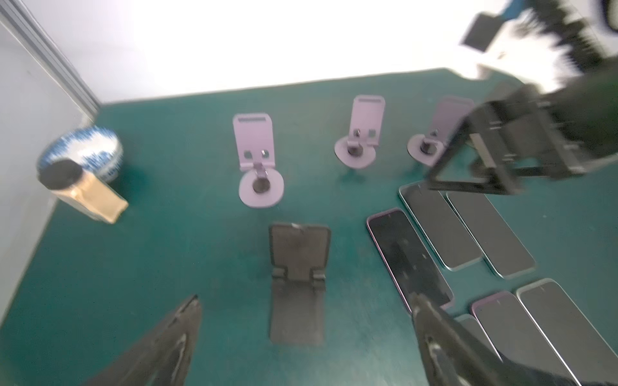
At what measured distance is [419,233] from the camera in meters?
0.369

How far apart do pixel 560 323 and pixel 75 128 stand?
929 millimetres

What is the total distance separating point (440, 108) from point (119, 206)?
0.582m

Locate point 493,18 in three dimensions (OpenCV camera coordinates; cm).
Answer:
(15.4, -12.7, 17.7)

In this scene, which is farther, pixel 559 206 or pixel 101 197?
pixel 559 206

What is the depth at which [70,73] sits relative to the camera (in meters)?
0.483

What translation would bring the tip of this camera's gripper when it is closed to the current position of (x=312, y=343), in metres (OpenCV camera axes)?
(0.010, 0.138, 0.182)

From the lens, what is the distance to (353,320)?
29.6 cm

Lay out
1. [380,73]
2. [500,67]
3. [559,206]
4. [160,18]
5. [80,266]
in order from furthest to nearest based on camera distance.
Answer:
[380,73], [160,18], [559,206], [80,266], [500,67]

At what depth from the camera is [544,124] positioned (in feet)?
0.458

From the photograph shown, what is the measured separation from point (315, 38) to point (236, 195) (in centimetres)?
41.5

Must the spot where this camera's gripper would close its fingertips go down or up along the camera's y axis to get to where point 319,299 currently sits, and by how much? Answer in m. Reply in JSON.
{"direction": "down", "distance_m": 0.099}

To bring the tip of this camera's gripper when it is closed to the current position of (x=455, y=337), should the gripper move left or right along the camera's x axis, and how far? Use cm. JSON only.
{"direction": "right", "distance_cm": 5.0}

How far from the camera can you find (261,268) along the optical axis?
1.088 ft

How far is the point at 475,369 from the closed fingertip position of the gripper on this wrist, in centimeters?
5.9

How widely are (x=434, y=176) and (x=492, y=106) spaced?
7.2cm

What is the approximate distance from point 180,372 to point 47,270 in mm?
422

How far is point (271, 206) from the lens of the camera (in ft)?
1.278

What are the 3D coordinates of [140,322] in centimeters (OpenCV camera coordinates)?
(-22.1, 17.3, 29.2)

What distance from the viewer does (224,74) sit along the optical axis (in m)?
0.565

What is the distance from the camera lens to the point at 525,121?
146 millimetres

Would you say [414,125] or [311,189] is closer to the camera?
[311,189]

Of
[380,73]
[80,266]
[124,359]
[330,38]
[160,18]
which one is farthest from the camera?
[380,73]

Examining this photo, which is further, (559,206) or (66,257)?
(559,206)

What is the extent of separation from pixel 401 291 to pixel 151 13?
672 millimetres

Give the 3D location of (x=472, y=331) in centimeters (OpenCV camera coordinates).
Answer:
(22.0, 18.2, 28.6)

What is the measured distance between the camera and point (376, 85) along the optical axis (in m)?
0.598
